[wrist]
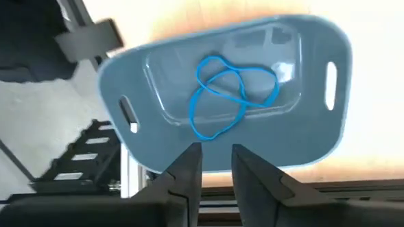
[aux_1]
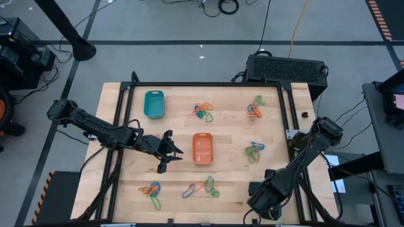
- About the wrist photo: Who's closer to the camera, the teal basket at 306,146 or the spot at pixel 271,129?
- That would be the teal basket at 306,146.
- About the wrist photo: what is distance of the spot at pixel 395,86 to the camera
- The depth is 18.1 cm.
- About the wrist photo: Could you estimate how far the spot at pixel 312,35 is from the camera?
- Roughly 14.9 cm.
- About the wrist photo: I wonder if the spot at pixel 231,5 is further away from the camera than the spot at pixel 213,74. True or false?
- False.
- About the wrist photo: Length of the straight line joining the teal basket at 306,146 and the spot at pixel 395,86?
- They're about 9.2 cm apart.
